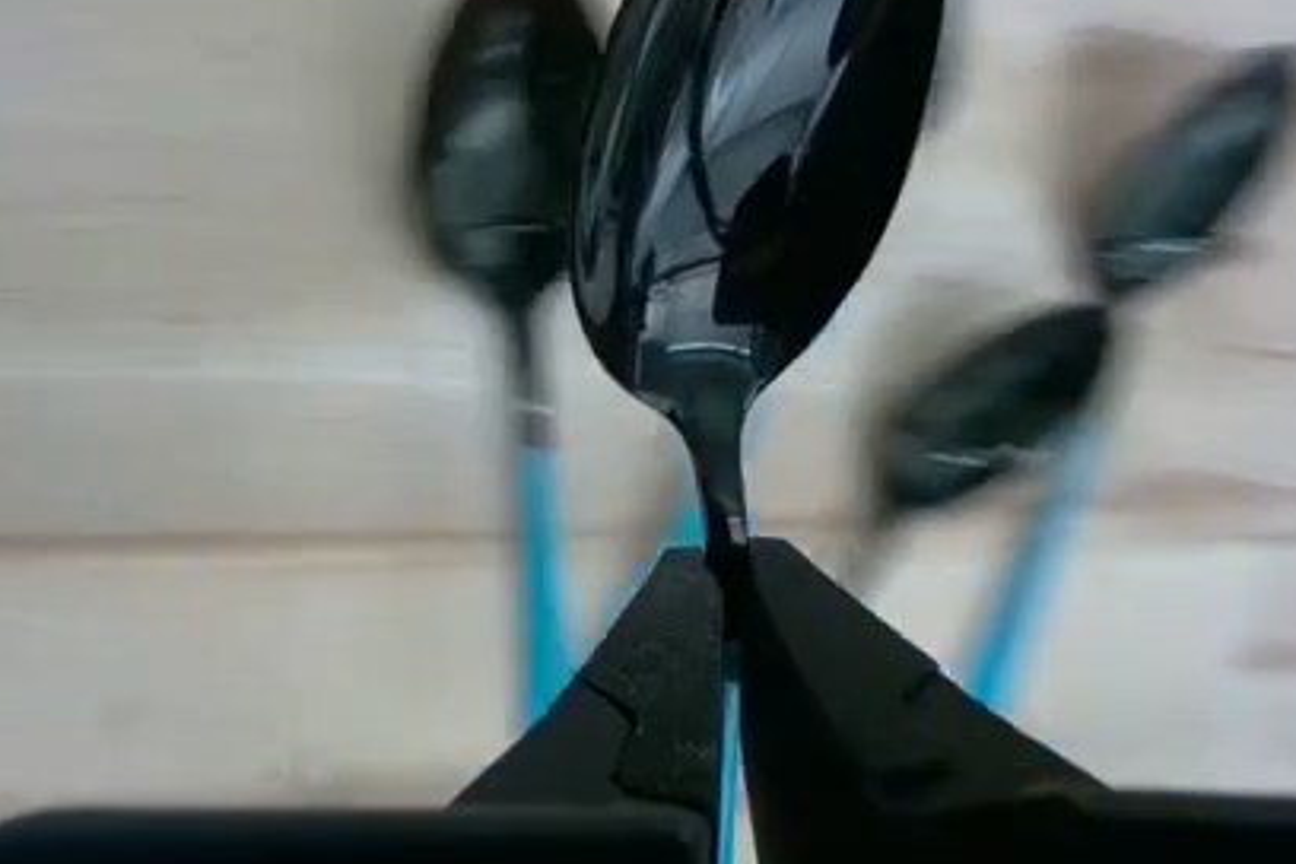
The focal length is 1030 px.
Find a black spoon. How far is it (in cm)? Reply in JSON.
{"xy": [773, 42], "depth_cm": 10.5}
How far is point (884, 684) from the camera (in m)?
0.07
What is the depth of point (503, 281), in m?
0.20
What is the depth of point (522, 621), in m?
0.23
